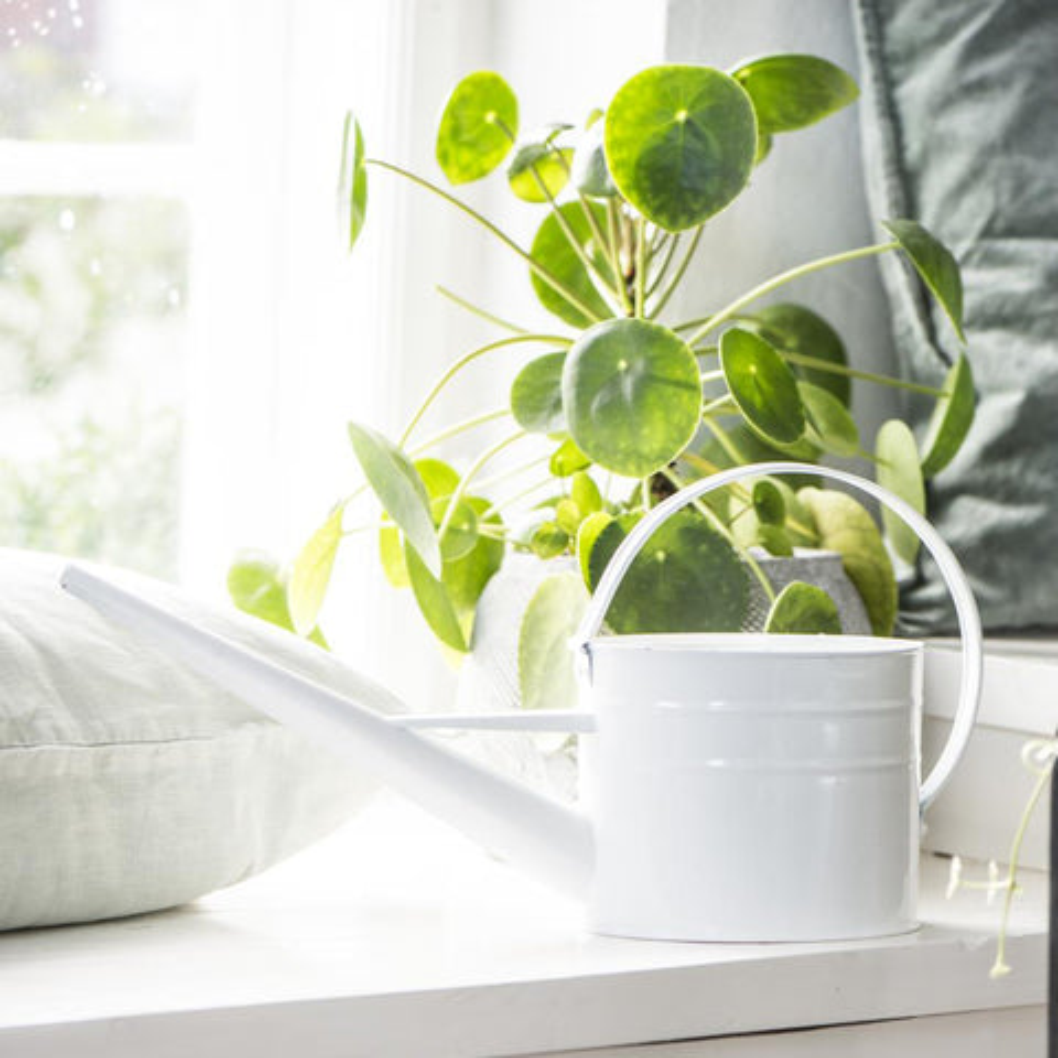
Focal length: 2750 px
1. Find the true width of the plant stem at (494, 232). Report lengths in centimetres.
Looks like 0.4 cm.
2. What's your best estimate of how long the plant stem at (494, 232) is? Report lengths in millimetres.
That's around 159 mm.
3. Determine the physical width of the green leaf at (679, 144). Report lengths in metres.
Around 0.082 m, I'd say.
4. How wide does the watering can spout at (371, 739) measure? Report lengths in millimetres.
Roughly 32 mm.
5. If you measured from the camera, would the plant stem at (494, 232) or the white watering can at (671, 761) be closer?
I'd say the white watering can.
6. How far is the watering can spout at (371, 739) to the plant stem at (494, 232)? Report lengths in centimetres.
The distance is about 40.4 cm.
